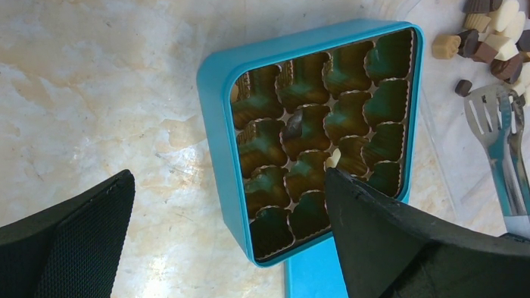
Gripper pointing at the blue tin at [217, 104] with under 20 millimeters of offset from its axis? No.
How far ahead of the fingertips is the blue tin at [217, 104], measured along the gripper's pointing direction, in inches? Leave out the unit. 3.3
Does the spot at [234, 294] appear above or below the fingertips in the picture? Below.
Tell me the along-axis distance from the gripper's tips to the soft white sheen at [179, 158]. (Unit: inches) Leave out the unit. 3.4
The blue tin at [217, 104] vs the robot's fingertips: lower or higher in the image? Higher.
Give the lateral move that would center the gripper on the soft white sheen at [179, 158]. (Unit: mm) 43 left
